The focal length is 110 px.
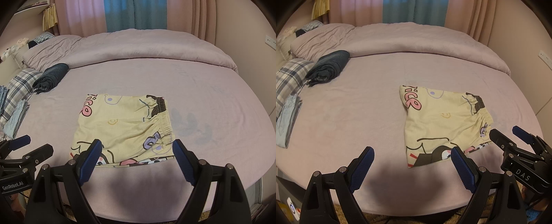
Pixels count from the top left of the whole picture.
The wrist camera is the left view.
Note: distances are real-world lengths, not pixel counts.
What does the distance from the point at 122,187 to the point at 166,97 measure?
275 millimetres

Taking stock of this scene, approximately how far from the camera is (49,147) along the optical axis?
0.338ft

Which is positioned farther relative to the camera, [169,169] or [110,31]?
[110,31]

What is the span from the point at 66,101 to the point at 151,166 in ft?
1.291

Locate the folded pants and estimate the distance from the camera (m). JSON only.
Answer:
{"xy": [124, 126], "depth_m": 0.245}

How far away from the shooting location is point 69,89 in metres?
0.413

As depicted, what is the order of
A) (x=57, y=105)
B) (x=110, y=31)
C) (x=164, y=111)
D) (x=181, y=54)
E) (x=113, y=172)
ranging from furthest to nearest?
(x=110, y=31) → (x=181, y=54) → (x=57, y=105) → (x=164, y=111) → (x=113, y=172)

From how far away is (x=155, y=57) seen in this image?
543mm

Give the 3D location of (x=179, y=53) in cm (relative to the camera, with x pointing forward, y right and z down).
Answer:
(50.3, 23.8, -34.2)

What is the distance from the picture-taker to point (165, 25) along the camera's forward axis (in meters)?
0.926

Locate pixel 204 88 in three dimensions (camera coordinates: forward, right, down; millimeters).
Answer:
(344, 258, -95)

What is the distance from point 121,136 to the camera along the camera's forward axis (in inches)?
8.87

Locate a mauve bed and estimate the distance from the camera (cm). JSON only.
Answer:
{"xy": [198, 89], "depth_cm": 34.1}

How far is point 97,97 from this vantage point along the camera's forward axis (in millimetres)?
302

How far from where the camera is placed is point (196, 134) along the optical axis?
229mm

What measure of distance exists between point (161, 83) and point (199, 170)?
350mm

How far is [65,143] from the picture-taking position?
23.4 centimetres

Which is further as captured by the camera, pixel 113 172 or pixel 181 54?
pixel 181 54

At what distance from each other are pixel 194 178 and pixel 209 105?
30.6 cm
